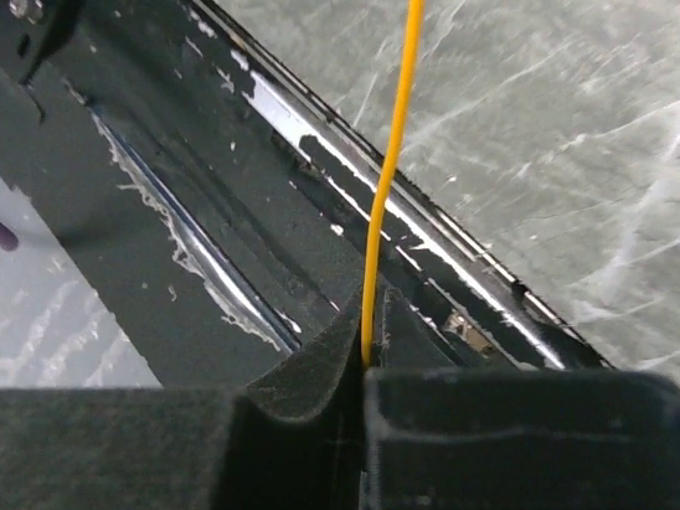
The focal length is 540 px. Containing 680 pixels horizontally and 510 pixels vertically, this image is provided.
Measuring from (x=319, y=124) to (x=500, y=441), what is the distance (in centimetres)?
16.1

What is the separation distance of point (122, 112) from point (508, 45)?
0.159m

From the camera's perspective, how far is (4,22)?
260mm

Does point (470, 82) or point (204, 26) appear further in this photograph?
point (204, 26)

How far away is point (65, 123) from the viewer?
0.805 ft

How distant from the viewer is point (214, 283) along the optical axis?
203 mm

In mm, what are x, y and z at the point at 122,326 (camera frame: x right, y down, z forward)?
(-87, 29, 230)

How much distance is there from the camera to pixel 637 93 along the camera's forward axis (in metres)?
0.128

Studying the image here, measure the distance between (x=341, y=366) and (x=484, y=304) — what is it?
0.076 m

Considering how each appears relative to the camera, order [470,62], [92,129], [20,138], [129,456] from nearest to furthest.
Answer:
[129,456] → [470,62] → [92,129] → [20,138]

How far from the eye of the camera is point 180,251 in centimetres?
21.1

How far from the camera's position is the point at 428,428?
0.032 metres

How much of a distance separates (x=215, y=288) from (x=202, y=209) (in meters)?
0.030

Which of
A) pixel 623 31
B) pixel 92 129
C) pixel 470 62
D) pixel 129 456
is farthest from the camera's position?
pixel 92 129

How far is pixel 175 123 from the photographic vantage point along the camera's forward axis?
0.215m

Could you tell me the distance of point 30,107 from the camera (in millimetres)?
258

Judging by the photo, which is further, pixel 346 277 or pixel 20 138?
pixel 20 138

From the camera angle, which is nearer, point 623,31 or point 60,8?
point 623,31

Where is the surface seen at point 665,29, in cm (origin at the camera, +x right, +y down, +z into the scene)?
(8.2, -5.7, 12.4)

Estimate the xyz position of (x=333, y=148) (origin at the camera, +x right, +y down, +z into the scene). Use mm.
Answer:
(-2, -35, 179)

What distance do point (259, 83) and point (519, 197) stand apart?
0.336 ft

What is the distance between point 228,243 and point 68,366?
0.356ft

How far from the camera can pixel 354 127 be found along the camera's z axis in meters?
0.174
